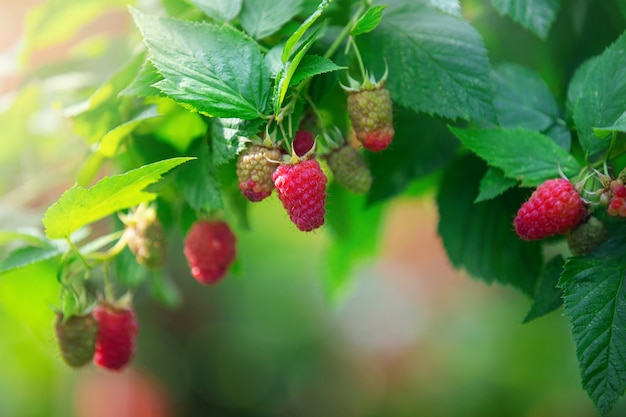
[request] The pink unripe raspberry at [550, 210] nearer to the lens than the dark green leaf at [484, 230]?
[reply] yes
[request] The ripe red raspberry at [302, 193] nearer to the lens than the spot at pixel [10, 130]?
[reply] yes
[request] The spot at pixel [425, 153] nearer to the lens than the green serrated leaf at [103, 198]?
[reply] no
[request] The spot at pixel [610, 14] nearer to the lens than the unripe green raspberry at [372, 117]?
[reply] no
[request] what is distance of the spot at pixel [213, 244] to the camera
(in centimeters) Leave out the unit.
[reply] 45.0
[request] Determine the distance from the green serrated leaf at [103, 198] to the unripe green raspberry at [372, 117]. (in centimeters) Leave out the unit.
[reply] 9.6
